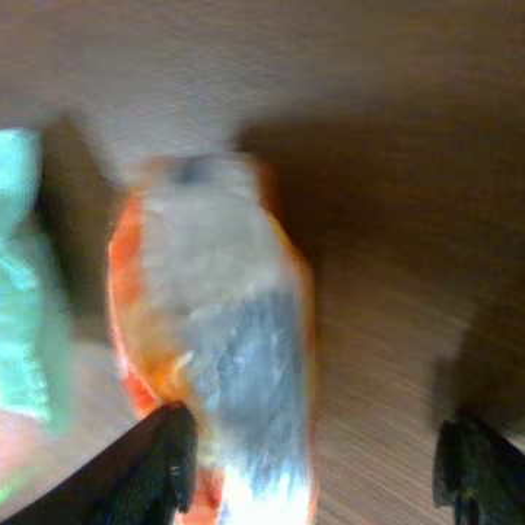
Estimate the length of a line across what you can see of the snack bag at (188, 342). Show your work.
True size: about 4.0 cm
Edges: (115, 346), (310, 337)
Size in the image = sqrt((310 - 115)^2 + (346 - 337)^2) = 195 px
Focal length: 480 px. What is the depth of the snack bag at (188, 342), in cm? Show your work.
Distance = focal length * true size / size in the image = 480 * 4.0 / 195 = 9.8 cm
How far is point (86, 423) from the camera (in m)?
0.19
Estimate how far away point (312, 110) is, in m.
0.09
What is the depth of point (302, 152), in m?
0.09
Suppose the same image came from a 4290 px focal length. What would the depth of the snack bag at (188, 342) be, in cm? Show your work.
Distance = focal length * true size / size in the image = 4290 * 4.0 / 195 = 88.0 cm
